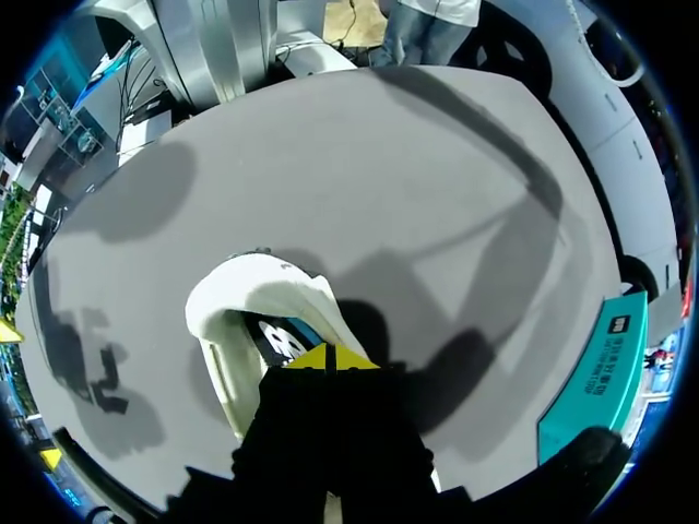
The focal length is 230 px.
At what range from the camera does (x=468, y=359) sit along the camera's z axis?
19.4 centimetres

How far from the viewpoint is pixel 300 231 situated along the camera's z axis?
202 millimetres

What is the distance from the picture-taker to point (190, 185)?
0.652ft

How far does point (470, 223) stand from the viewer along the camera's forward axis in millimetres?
226

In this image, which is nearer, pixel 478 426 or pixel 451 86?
pixel 478 426

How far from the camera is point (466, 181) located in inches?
9.41

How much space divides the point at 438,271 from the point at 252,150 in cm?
22.8

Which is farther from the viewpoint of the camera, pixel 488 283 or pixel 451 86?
pixel 451 86

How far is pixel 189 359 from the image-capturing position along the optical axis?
164 millimetres

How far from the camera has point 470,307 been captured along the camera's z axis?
206 mm

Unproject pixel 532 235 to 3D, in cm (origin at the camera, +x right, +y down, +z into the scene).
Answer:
(26.6, -3.6, 24.0)

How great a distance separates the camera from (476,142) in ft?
0.852

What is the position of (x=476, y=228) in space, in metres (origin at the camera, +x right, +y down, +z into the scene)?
(0.151, -0.036, 0.226)

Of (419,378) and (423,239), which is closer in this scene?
(419,378)

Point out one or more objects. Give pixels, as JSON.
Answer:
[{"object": "shoe", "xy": [245, 316]}]

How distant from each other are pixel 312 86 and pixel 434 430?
0.435m

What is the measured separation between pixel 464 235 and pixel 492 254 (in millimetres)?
44

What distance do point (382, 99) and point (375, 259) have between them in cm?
22.2
